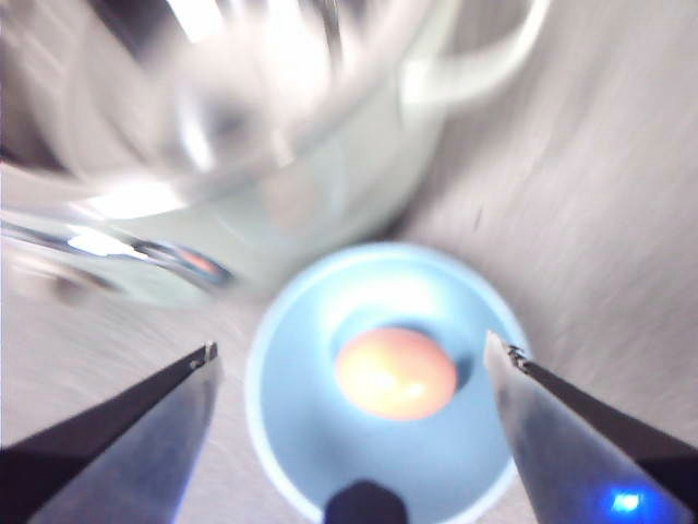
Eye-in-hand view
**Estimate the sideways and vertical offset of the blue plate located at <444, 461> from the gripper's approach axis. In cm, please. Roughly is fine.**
Right by 4 centimetres, then down by 9 centimetres.

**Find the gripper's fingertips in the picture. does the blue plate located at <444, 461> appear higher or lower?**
Lower.

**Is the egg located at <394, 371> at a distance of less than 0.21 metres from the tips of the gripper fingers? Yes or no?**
Yes.

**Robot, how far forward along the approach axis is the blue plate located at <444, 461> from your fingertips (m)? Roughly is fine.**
About 0.06 metres.

